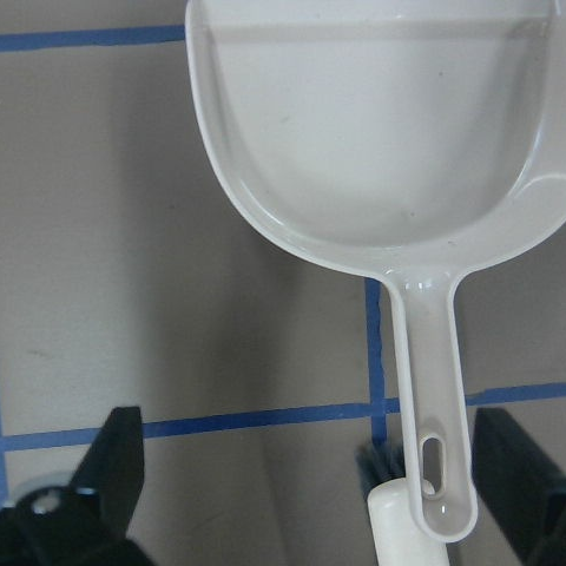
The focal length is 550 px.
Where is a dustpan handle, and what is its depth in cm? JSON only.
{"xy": [422, 297], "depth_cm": 27.7}
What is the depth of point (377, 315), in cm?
34.6
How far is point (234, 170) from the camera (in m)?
0.304
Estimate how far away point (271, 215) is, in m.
0.315
